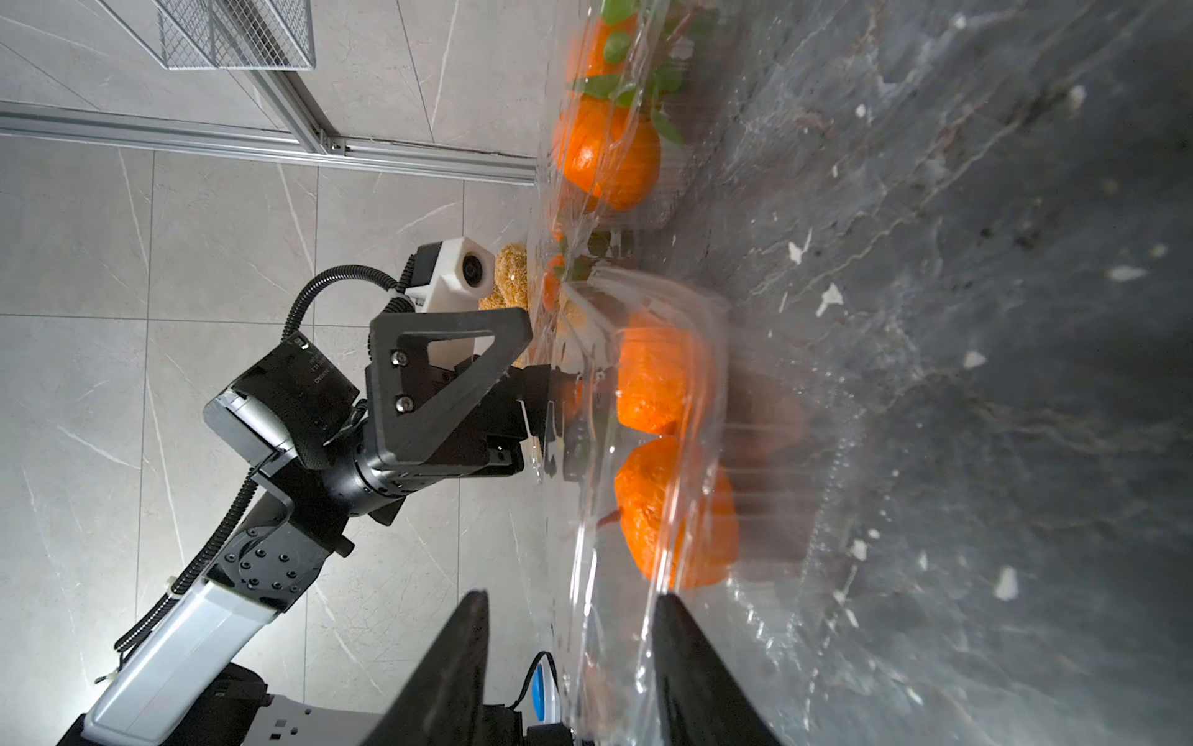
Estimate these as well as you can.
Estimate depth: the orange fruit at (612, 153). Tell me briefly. Looking through the camera, the orange fruit at (612, 153) is about 19.7 cm away.
